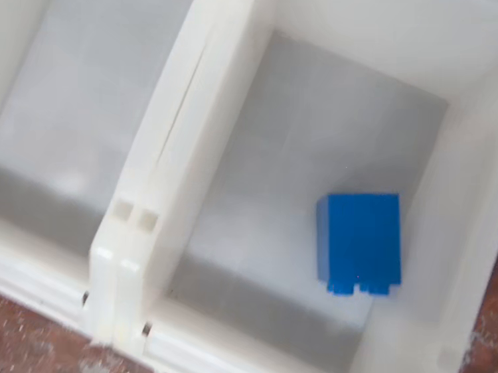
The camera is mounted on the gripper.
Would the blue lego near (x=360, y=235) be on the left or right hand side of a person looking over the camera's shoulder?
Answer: right
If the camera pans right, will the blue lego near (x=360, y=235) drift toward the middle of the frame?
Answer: yes
